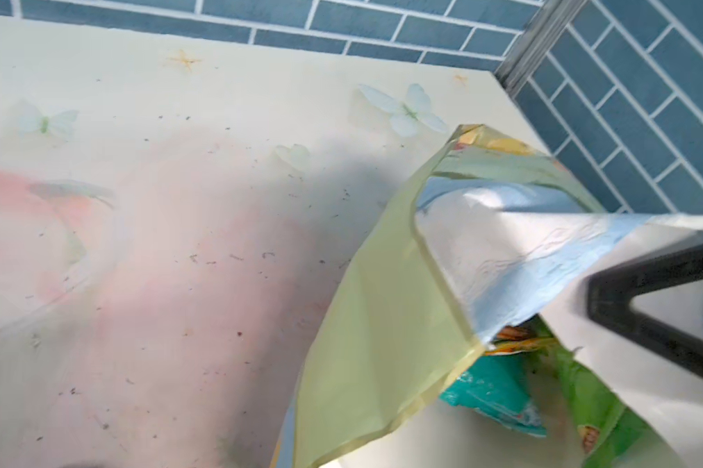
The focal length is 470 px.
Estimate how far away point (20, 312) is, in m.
0.275
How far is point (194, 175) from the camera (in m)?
0.377
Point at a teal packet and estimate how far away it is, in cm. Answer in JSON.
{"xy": [490, 396], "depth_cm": 30.0}
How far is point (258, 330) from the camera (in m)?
0.328
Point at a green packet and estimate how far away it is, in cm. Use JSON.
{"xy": [604, 426], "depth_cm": 27.5}
